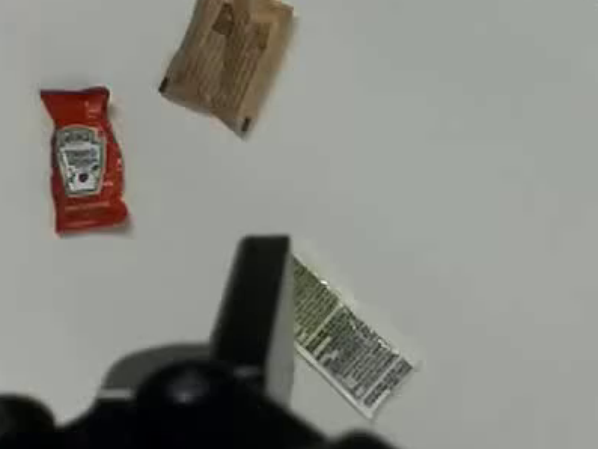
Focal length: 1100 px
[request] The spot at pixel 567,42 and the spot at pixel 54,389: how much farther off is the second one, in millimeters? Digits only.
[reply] 98
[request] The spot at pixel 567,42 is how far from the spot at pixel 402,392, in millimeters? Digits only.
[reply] 175
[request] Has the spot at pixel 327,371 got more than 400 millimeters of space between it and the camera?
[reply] yes
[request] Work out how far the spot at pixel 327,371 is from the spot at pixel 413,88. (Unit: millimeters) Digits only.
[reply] 138
